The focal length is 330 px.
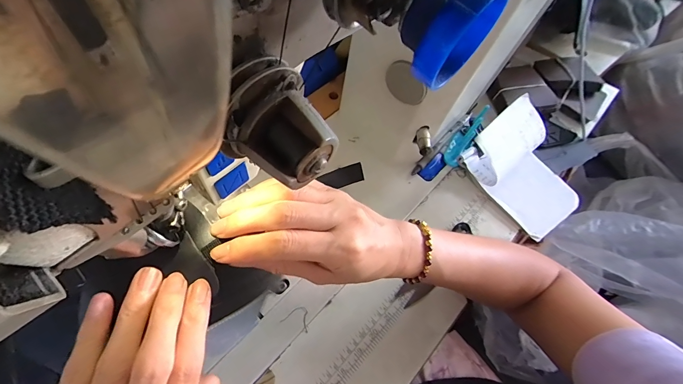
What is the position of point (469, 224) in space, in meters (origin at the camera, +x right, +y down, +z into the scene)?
(0.166, 0.042, 0.426)

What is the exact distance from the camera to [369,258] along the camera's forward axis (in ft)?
0.674

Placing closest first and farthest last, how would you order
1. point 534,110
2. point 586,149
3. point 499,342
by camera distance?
point 534,110, point 586,149, point 499,342

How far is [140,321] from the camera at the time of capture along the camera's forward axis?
0.165 metres

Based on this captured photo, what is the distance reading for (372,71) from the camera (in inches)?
14.61

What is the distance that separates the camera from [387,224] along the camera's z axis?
0.247 metres

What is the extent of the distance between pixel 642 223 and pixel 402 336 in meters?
0.389

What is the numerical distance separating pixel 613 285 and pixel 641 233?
84 millimetres

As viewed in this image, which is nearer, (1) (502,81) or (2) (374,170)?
(2) (374,170)

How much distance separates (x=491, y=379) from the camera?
508 millimetres

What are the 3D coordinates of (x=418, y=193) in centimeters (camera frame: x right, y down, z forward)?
(10.5, 0.2, 44.6)

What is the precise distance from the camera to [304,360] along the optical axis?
0.338 metres

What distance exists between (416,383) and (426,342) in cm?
18.0

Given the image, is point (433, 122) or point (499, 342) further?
point (499, 342)

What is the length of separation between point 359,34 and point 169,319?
31.9 cm

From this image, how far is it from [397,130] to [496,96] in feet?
0.797

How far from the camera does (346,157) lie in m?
0.449

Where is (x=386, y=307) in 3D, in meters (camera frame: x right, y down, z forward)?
(0.050, 0.129, 0.367)

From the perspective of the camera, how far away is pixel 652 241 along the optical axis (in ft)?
1.434

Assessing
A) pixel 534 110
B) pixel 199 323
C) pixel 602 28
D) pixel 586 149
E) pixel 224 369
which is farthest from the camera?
pixel 602 28

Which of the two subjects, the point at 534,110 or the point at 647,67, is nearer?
the point at 534,110

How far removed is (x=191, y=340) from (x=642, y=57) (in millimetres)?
1022

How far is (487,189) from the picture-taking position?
0.439m
